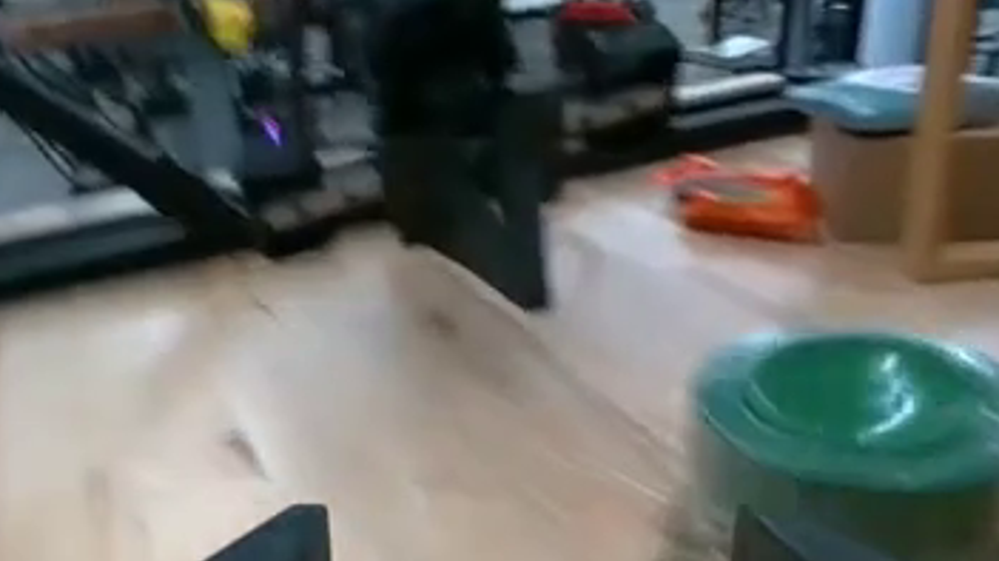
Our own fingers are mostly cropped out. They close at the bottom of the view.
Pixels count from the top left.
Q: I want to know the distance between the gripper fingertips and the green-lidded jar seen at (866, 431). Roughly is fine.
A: Straight-line range from the fingertips to the green-lidded jar seen at (866, 431): 6 cm.
